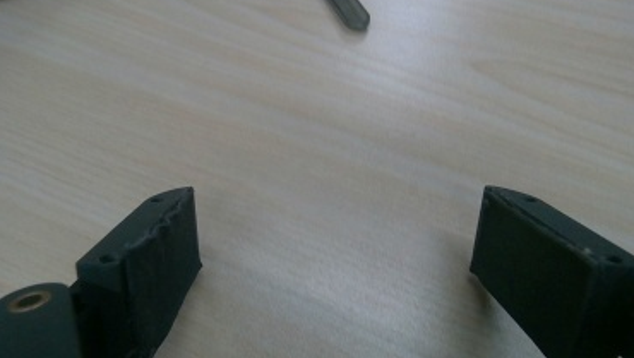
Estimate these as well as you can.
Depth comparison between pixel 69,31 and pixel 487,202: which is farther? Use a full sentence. For pixel 69,31 versus pixel 487,202, the deeper object is pixel 69,31.
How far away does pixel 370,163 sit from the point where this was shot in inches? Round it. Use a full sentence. From where the picture was taken, pixel 370,163 is about 5 inches away.
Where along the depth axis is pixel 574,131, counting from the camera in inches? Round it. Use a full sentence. In camera coordinates, pixel 574,131 has a depth of 6 inches.
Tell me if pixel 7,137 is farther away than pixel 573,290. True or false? true
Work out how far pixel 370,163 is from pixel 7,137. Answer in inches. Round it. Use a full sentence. Measured in 3D, the distance from pixel 370,163 to pixel 7,137 is 5 inches.
